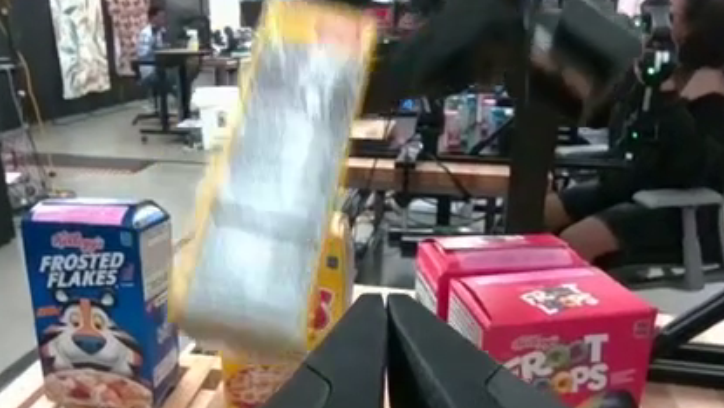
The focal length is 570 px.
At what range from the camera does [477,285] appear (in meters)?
0.243

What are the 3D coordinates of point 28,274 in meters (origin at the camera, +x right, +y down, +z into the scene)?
(-0.195, 0.041, 0.320)

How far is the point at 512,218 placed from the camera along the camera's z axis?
2.032ft

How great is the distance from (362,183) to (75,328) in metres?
1.474

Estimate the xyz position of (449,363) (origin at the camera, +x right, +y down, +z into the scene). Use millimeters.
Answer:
(12, 21, 75)

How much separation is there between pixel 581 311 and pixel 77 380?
0.292 meters

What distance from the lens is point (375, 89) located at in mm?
236

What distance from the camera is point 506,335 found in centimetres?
21.6

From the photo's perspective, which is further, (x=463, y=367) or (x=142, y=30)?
(x=142, y=30)

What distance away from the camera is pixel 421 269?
0.953 ft

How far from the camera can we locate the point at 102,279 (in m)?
0.319

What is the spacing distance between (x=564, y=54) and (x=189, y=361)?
0.316 m

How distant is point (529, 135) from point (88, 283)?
0.438m

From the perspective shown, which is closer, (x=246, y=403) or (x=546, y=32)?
(x=546, y=32)

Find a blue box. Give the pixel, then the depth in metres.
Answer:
[98, 314], 0.323 metres

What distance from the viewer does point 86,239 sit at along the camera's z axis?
31.3cm

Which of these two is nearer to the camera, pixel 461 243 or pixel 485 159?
pixel 461 243

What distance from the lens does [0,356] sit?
2150mm
